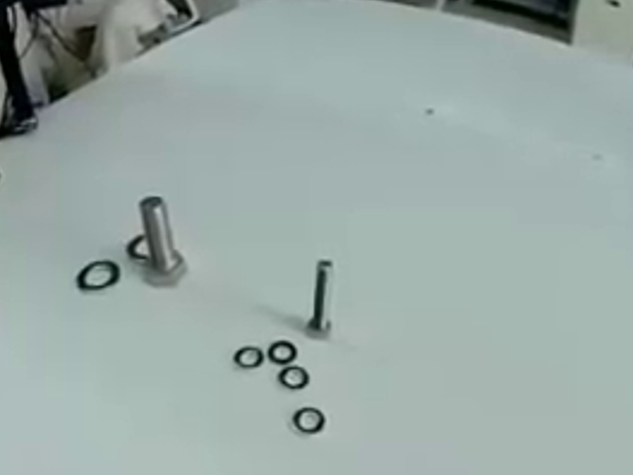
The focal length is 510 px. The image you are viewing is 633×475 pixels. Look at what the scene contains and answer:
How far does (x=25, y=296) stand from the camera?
0.350m

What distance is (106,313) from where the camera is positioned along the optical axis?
343mm

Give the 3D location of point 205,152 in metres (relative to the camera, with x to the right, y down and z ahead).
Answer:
(-0.116, -0.092, 0.525)

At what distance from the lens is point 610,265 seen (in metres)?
0.414

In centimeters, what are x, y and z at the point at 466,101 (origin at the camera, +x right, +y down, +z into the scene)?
(21.2, -18.4, 65.8)

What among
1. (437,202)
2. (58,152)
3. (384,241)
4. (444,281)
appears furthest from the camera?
(58,152)

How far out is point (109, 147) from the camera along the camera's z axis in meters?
0.537

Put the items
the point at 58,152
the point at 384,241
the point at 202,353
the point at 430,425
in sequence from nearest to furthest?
the point at 430,425, the point at 202,353, the point at 384,241, the point at 58,152

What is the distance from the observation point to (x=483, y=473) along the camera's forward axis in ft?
0.863

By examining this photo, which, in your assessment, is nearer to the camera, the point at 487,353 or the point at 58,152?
the point at 487,353

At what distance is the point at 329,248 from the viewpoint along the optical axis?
408 millimetres

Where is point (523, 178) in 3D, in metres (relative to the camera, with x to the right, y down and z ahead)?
(0.227, -0.065, 0.512)

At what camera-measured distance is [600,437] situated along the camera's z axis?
28.1cm

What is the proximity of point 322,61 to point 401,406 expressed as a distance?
1.928ft

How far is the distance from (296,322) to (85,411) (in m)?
0.154

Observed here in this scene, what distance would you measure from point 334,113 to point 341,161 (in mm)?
114

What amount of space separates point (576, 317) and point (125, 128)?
52.1 cm

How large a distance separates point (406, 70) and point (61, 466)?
689mm

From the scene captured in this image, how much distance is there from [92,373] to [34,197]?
24.9 cm

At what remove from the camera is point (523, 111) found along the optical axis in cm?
65.1

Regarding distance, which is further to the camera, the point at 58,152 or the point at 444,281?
the point at 58,152

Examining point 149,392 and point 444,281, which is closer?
point 149,392

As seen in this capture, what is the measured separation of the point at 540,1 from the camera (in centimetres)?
454.0
